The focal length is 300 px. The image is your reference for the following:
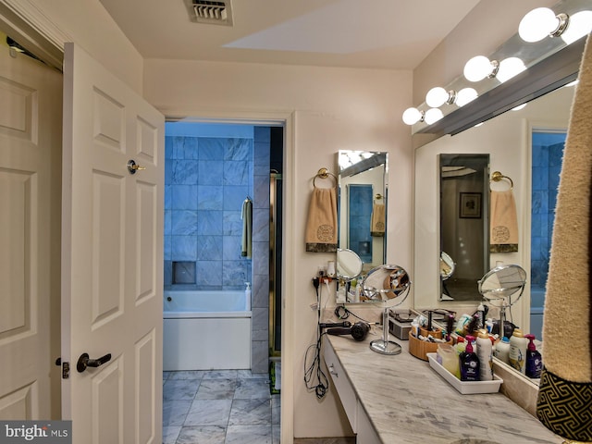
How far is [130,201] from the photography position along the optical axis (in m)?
1.40

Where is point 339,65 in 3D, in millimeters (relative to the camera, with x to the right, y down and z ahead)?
(270, -965, 1843)

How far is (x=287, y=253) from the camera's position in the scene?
185 centimetres

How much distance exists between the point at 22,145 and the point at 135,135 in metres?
0.44

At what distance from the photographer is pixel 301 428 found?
187 cm

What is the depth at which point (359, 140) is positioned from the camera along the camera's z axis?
1.90 m

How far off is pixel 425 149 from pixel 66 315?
1878 mm

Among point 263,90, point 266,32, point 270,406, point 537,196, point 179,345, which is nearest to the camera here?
point 537,196

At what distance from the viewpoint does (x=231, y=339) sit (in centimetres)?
284

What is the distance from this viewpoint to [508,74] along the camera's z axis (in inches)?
44.1

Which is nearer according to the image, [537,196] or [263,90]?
[537,196]

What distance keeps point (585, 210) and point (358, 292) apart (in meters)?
1.57

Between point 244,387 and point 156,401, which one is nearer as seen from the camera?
point 156,401

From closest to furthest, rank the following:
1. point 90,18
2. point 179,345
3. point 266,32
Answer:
point 90,18
point 266,32
point 179,345

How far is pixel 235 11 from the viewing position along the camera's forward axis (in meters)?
1.38

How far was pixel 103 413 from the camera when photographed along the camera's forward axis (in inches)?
47.6

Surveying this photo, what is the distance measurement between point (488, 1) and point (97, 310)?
2047 millimetres

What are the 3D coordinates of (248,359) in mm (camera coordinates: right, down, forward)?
(-453, 1306, 2848)

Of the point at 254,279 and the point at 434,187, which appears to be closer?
the point at 434,187

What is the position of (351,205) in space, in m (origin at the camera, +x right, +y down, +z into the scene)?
(0.35, -0.10, 1.88)

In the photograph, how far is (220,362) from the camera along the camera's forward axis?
111 inches

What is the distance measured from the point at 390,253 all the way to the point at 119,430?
5.52 feet

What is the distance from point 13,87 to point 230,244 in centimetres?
276
